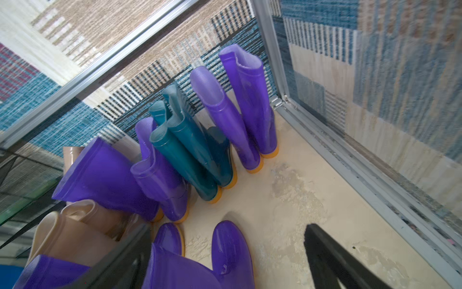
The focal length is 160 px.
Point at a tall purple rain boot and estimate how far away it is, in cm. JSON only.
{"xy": [242, 64], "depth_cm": 30.5}
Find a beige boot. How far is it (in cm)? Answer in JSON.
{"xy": [66, 240], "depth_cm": 30.4}
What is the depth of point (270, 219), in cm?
38.8
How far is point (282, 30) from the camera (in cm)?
44.5
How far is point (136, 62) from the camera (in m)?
0.464
